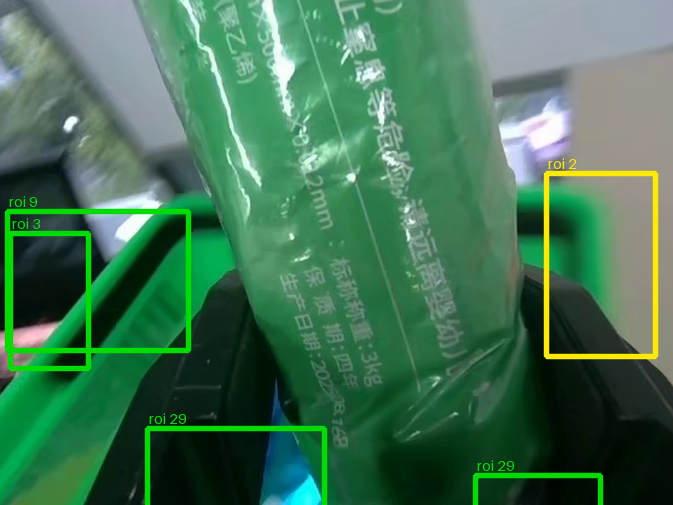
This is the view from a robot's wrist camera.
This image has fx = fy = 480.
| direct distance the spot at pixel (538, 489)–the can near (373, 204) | 0.049 metres. |
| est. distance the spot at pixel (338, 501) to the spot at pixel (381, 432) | 0.017 metres. |
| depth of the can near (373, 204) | 0.058 metres. |
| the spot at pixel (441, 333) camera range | 0.061 metres. |
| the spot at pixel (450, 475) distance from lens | 0.064 metres. |
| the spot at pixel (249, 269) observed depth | 0.066 metres. |
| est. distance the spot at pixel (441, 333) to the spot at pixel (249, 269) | 0.027 metres. |
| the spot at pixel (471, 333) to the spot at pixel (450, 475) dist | 0.020 metres. |
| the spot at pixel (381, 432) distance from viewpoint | 0.064 metres. |
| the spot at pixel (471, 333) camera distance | 0.062 metres. |
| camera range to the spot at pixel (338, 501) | 0.072 metres. |
